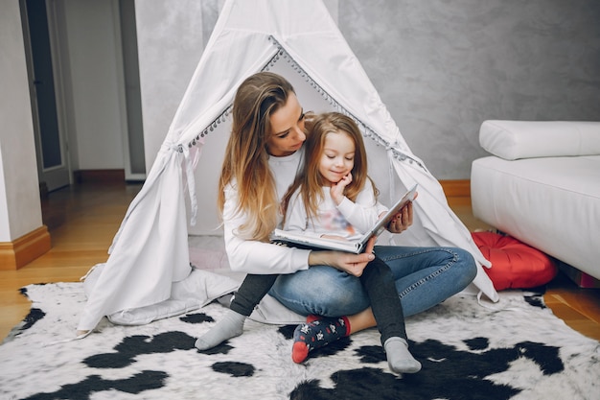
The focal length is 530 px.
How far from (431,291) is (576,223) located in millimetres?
543

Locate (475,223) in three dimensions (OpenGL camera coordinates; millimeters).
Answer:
(957, -125, -2873)

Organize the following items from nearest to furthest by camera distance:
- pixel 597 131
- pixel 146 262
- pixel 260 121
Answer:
1. pixel 260 121
2. pixel 146 262
3. pixel 597 131

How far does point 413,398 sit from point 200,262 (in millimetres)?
1246

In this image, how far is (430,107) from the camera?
3.53 m

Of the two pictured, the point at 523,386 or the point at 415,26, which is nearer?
the point at 523,386

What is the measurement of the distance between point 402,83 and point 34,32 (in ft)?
9.25

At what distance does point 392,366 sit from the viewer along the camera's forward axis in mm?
1269

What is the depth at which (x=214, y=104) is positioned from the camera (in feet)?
5.91

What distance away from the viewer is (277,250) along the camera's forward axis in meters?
1.42

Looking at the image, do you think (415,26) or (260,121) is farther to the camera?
(415,26)

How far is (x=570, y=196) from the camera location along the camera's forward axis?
67.9 inches

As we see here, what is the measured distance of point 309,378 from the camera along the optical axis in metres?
1.30

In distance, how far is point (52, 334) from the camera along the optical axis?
5.23 ft

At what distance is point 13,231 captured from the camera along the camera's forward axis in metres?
2.28

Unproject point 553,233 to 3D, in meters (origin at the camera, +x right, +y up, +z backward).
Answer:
(0.87, -0.11, -1.81)

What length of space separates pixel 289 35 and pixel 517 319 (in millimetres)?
1219

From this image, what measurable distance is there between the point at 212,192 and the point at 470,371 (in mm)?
1506

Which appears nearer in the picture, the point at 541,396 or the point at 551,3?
the point at 541,396

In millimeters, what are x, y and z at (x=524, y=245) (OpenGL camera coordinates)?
(875, -175, -2057)

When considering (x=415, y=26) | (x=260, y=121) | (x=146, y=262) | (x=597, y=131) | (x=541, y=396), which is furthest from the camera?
(x=415, y=26)

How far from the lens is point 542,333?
5.02 feet

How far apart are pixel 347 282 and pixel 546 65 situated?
2796 millimetres
